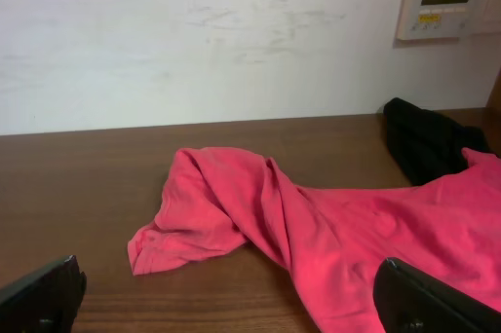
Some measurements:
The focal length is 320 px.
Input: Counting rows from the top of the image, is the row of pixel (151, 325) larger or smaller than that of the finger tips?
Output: Larger.
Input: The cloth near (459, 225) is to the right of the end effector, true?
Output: Yes.
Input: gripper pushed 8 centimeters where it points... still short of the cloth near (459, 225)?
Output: Yes.
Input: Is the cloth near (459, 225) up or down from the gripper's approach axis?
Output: Down.
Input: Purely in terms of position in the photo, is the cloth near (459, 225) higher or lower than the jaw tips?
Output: Higher.
